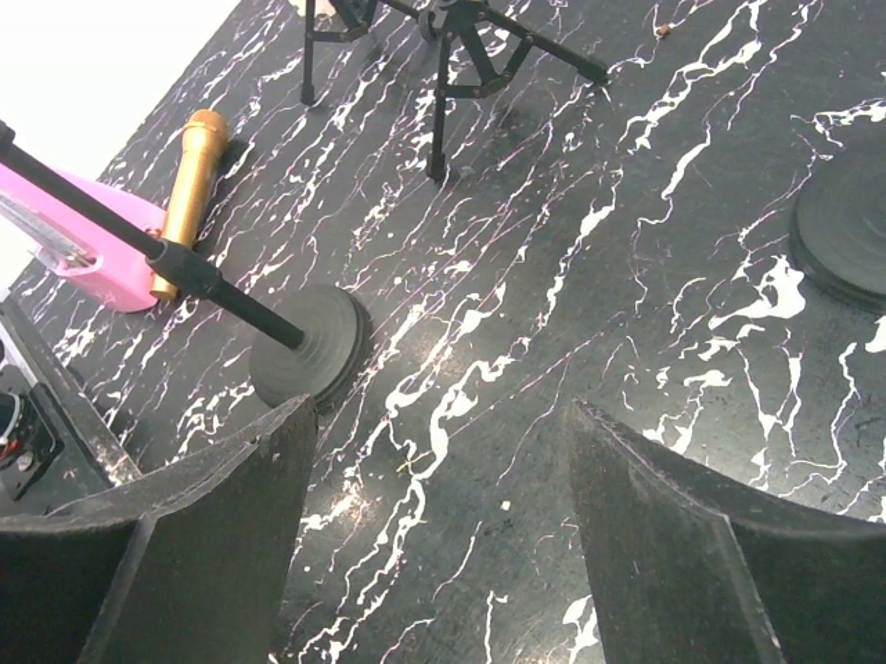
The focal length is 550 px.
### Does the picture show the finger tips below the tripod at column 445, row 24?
Yes.

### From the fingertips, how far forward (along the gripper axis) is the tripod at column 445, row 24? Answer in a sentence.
Moving straight along its axis, the tool tip reaches the level of the tripod at column 445, row 24 after 34.5 centimeters.

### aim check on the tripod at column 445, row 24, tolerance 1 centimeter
No.

